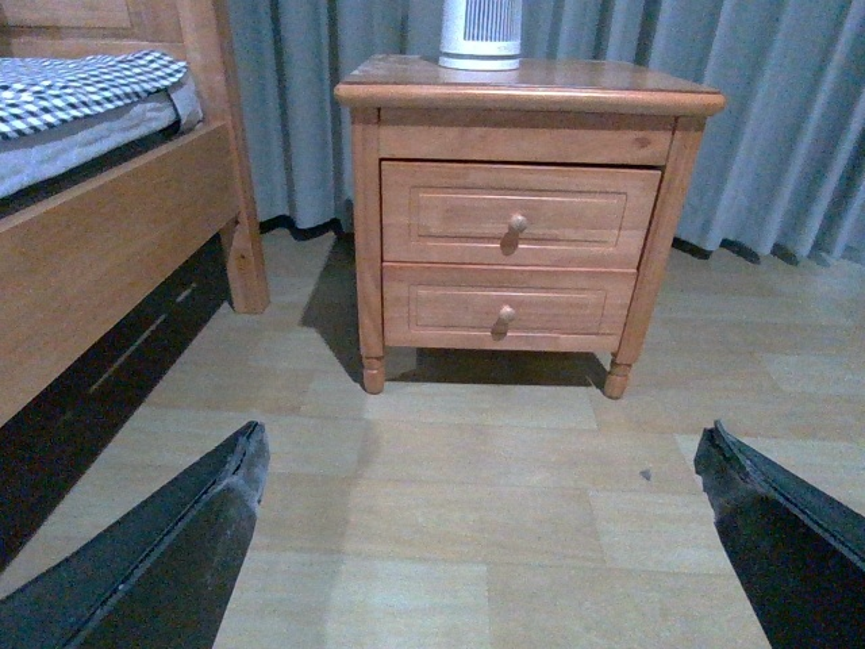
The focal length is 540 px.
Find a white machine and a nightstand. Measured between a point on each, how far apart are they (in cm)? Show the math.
White machine: at (481, 37), depth ~ 71.6 cm
Nightstand: at (521, 192), depth ~ 70.2 cm
Gap across the image ~ 21.8 cm
Depth gap = 71.6 - 70.2 = 1.4 cm
Distance = sqrt(gap across the image**2 + depth gap**2) = sqrt(21.8**2 + 1.4**2) = 21.8 cm
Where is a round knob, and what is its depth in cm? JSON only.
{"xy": [518, 223], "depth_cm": 71.7}
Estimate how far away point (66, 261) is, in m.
0.534
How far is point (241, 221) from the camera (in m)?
0.968
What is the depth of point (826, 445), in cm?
80.2
